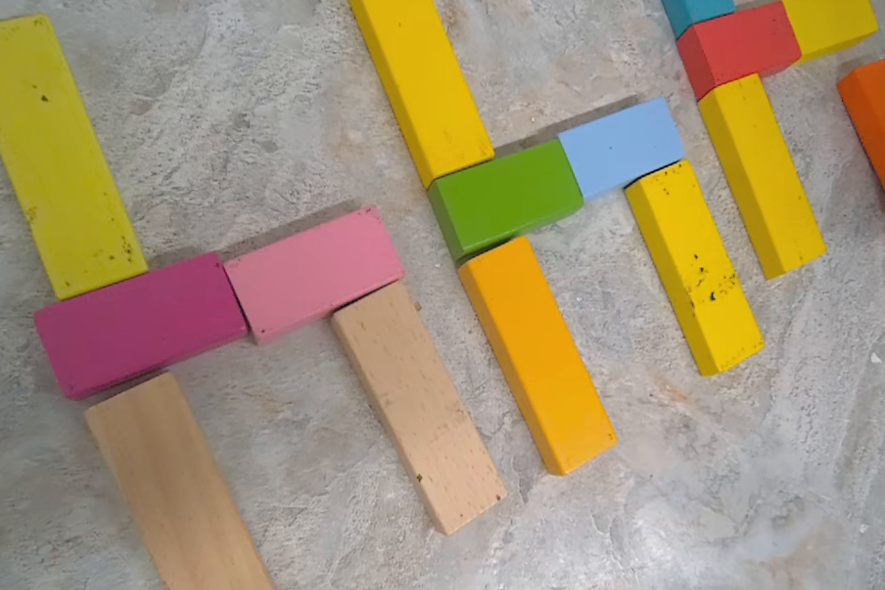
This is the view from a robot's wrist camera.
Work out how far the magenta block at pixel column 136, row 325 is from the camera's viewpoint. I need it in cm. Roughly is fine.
Roughly 22 cm.
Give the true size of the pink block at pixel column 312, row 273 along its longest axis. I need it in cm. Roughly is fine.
Roughly 6 cm.
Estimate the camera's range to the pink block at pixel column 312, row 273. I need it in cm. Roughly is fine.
Roughly 25 cm.
